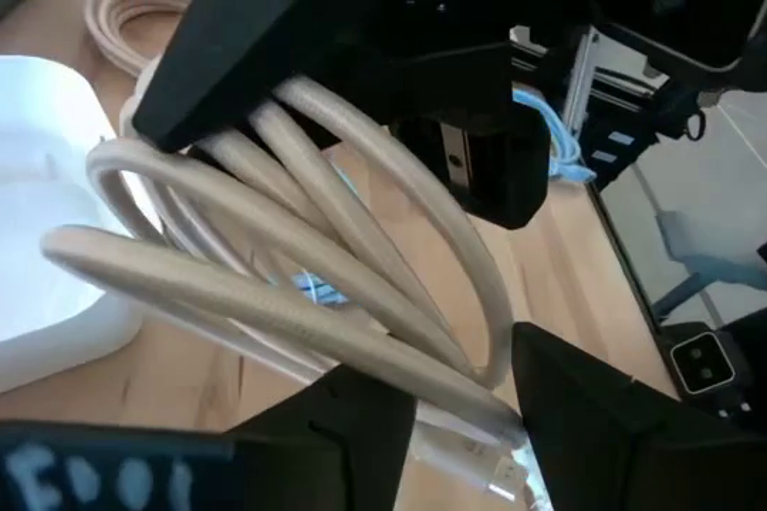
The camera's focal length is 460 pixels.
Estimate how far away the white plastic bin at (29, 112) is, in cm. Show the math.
True size ≈ 15.5 cm
Opposite edges: (44, 60), (44, 375)
Size in the image = 375 - 60 = 315 px
Distance = focal length * true size / size in the image = 460 * 15.5 / 315 = 22.6 cm
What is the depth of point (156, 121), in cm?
7.7
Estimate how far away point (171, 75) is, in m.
0.075
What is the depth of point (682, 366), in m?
0.394
